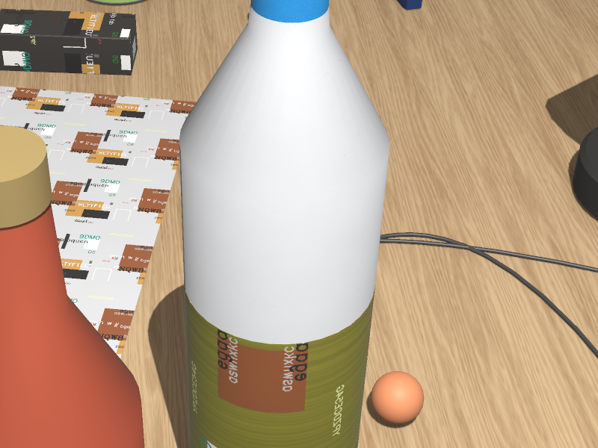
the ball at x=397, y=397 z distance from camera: 64.2 cm.
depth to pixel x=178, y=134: 88.2 cm.
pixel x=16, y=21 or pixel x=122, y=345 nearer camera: Pixel x=122, y=345.
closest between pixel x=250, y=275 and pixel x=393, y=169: Pixel x=250, y=275.
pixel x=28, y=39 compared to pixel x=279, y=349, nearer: Pixel x=279, y=349.
